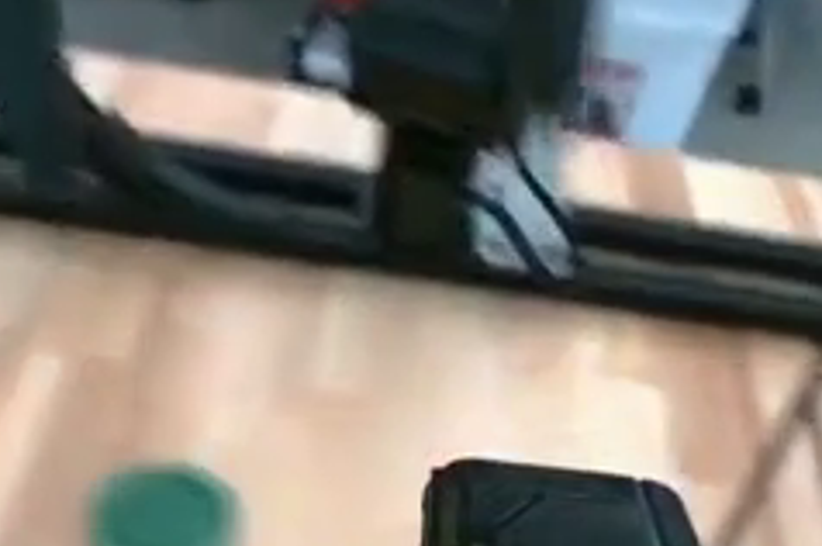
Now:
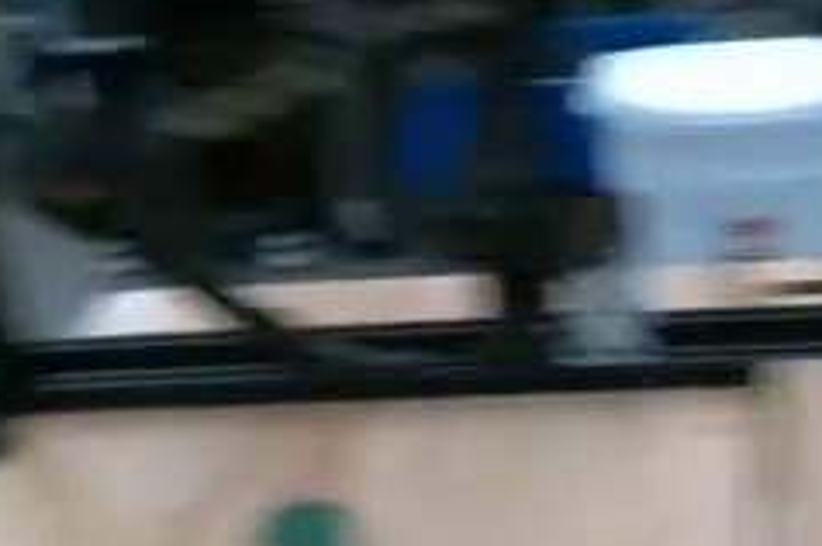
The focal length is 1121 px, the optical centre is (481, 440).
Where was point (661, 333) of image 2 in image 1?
[567, 230]
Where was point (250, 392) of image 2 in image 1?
[53, 206]
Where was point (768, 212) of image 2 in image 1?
[631, 57]
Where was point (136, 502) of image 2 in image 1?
out of view
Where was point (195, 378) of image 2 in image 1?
out of view
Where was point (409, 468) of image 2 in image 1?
[263, 356]
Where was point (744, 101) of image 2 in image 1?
out of view
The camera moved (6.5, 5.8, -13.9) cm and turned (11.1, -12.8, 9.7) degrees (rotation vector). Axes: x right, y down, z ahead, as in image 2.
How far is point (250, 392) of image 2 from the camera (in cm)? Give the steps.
Match in image 1: (53, 206)
Lens distortion: small
Without the rotation = (53, 206) rotated by (-11.1, 12.8, -9.7) degrees = (313, 483)
Parallax in y = 483 - 392 = 91 px
Pixels from centre = 483 - 440 = 43 px
Depth = (focal length * move down - pixels from centre * move ahead) / parallax = (1121 * 5.8 - 43 * (-13.9)) / 91 = (6501.8 - (-597.7)) / 91 = 7099.5 / 91 = 78.0 cm
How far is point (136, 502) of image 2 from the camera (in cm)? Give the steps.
Match in image 1: out of view, so can't triangulate
Depth by eye ~ 69.4 cm
